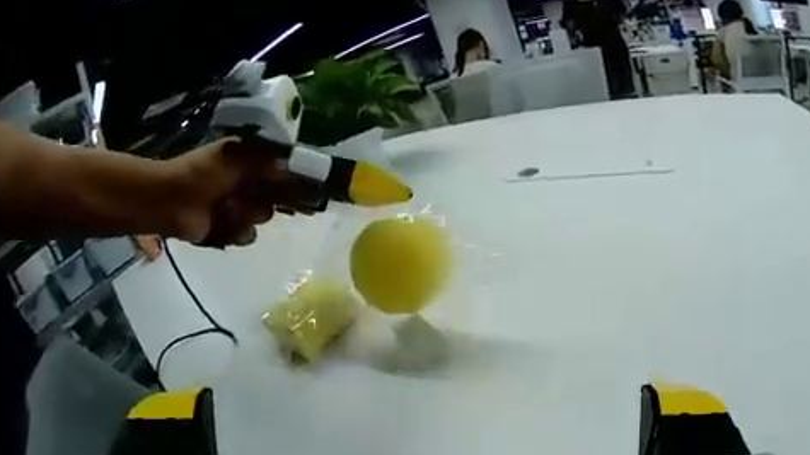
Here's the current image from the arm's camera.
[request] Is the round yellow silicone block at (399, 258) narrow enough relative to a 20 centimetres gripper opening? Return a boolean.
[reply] True
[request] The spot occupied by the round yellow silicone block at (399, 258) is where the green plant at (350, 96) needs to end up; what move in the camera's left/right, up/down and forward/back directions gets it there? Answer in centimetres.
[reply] 15.9 right, then 34.1 down, then 50.7 back
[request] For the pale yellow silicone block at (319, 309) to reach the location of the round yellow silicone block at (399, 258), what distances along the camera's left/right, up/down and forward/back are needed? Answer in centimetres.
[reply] 8.9 right, then 5.8 up, then 7.8 back
